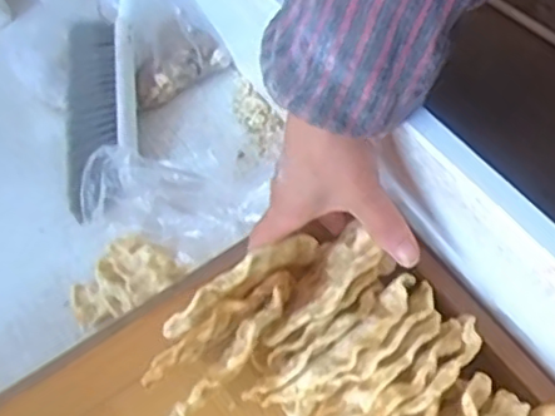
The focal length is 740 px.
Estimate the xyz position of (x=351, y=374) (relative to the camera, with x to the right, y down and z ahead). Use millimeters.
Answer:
(46, 101, 462)

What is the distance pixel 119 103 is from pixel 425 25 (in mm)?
420

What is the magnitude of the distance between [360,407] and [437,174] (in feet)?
0.49

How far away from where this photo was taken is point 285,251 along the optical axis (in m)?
0.53

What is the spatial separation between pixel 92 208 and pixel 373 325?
327mm

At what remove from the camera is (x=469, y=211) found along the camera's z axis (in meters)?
0.44

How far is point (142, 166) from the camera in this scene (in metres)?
0.67

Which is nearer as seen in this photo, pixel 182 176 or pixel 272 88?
pixel 272 88

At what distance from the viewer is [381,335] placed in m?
0.47

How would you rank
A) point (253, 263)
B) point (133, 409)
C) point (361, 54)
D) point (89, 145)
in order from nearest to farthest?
point (361, 54), point (253, 263), point (133, 409), point (89, 145)

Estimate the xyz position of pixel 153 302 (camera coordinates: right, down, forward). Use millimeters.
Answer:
(-92, 70, 577)

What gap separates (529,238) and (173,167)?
36.2cm

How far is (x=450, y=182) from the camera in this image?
0.44 meters

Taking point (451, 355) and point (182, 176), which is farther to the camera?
point (182, 176)

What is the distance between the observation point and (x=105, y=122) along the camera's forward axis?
2.496 ft

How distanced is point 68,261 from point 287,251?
0.919ft

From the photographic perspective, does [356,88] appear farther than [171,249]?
No

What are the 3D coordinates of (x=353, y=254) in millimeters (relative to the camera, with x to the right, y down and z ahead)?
(55, 33, 524)

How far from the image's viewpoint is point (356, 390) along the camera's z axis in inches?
18.08

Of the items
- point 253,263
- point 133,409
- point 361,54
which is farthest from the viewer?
point 133,409

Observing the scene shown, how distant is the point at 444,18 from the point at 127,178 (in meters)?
0.36

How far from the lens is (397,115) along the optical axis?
0.44 m

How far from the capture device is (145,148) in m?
0.78
